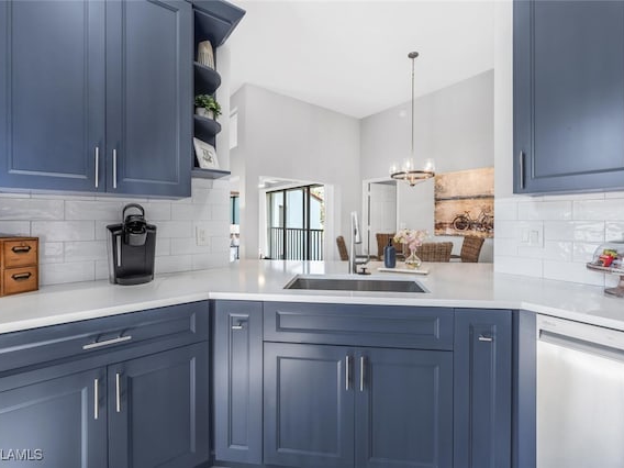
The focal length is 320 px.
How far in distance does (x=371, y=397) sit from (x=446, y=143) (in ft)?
14.5

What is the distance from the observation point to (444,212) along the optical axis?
4.76 metres

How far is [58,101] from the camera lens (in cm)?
129

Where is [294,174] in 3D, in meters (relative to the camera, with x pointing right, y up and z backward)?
(-0.28, 0.99, -5.23)

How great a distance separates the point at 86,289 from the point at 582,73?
2318mm

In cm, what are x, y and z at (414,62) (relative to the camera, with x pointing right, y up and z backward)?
(129, 215, -393)

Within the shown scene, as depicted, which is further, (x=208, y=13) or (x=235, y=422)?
(x=208, y=13)

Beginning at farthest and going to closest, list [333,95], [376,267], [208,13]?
1. [333,95]
2. [376,267]
3. [208,13]

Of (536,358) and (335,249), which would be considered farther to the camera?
(335,249)

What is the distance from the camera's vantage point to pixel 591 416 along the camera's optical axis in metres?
1.01

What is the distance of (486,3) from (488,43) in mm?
815

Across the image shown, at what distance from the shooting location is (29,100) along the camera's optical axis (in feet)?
4.06

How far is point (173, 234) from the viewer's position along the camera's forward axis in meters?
1.94

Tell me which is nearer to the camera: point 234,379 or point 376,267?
point 234,379

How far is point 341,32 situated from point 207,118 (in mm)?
2218

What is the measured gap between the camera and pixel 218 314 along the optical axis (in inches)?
55.0

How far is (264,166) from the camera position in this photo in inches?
191

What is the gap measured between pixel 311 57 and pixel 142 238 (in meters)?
3.27

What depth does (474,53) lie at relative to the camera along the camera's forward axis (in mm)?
3727

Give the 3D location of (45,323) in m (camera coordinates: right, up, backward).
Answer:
(-0.85, -0.28, -1.02)

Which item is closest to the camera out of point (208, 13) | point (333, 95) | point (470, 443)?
point (470, 443)

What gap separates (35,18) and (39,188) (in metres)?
0.66

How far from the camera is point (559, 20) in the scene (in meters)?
1.34
